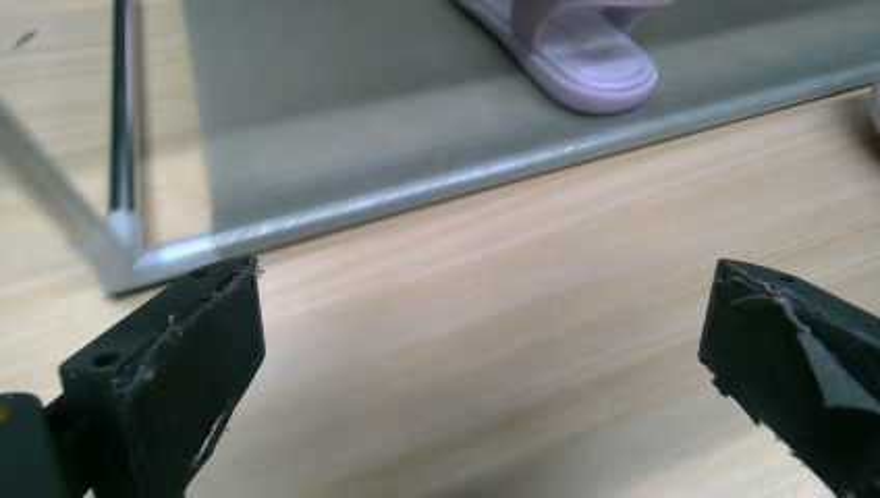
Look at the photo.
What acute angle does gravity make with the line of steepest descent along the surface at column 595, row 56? 88 deg.
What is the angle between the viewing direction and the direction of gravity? 33 deg.
